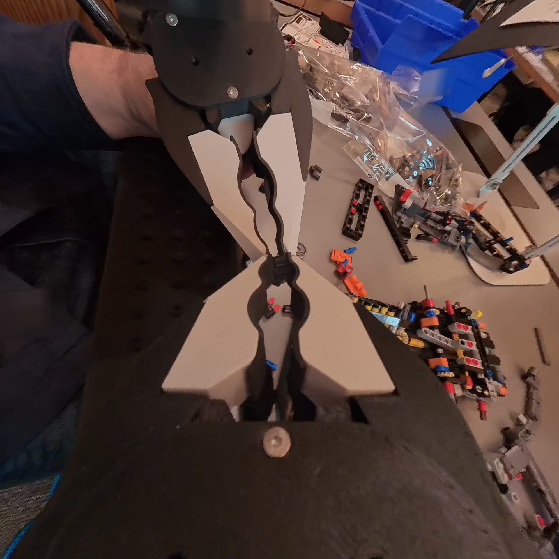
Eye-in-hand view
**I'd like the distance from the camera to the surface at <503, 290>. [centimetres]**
32.6 cm.

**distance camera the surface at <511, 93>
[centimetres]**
177.8 cm.

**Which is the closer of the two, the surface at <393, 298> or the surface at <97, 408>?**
The surface at <97, 408>.

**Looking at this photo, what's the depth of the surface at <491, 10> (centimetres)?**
154.9 cm.

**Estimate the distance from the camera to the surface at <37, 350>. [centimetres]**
21.9 cm.

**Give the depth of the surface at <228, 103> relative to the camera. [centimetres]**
13.5 cm.

